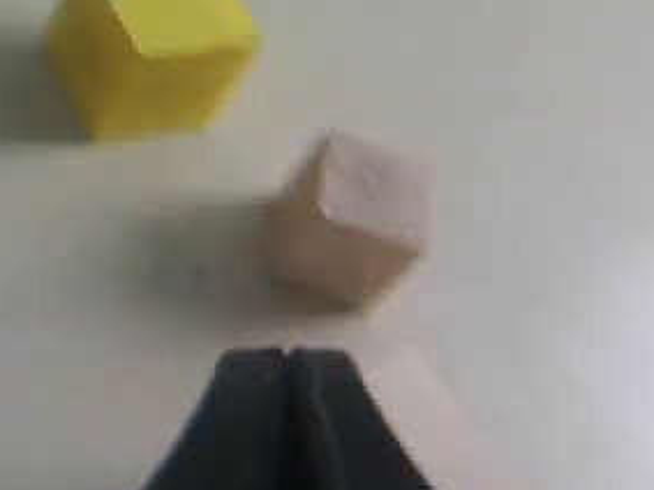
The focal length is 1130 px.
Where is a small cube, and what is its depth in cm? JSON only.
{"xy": [153, 38], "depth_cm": 43.2}
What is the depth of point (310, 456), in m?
0.093
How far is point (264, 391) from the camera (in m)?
0.103
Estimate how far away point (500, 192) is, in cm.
54.9
